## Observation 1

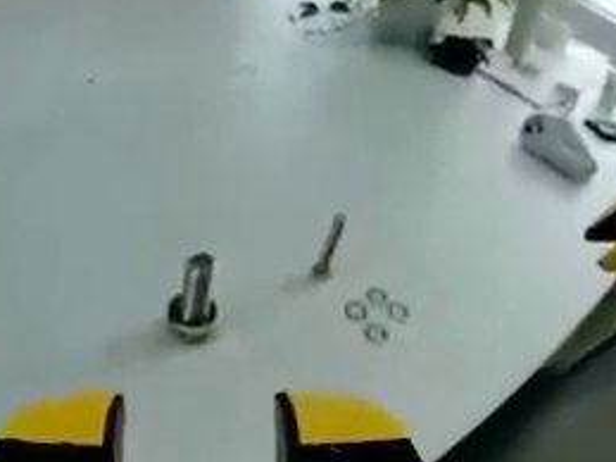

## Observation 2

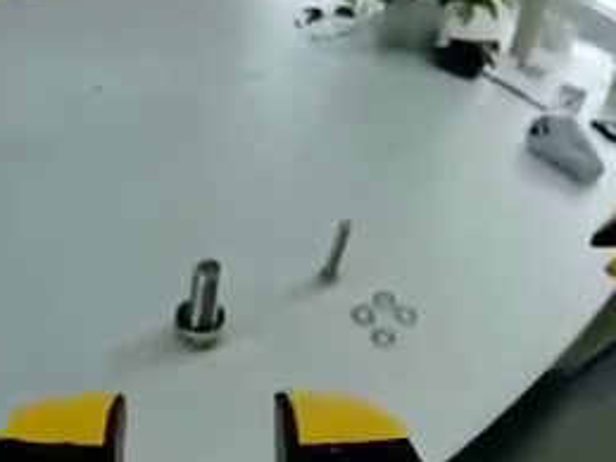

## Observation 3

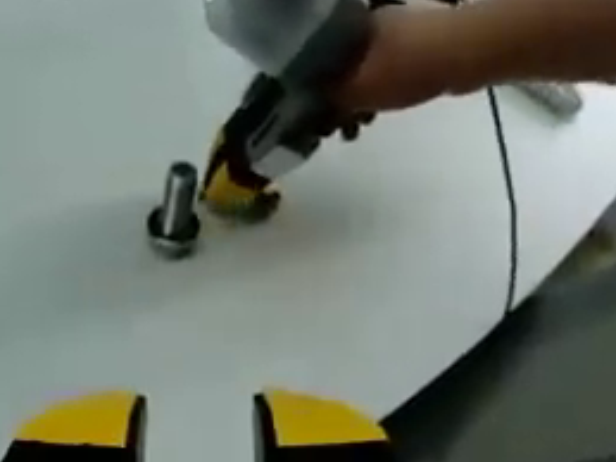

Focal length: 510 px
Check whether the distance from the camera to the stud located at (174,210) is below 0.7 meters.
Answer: Yep
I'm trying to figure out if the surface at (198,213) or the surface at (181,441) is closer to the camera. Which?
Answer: surface at (181,441)
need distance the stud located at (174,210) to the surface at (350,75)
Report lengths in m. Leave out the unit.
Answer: 0.135
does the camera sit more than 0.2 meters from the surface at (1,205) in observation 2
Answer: Yep
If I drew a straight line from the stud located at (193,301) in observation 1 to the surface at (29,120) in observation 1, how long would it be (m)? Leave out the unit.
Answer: 0.348
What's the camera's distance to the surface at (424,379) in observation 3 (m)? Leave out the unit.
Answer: 0.328
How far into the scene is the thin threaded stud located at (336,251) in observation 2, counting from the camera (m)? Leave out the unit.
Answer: 0.414
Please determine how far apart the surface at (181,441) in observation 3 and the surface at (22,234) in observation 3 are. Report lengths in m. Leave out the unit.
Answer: 0.175
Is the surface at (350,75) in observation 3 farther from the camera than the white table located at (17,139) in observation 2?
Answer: Nope
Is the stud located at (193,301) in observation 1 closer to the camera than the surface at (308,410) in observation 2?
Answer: Nope
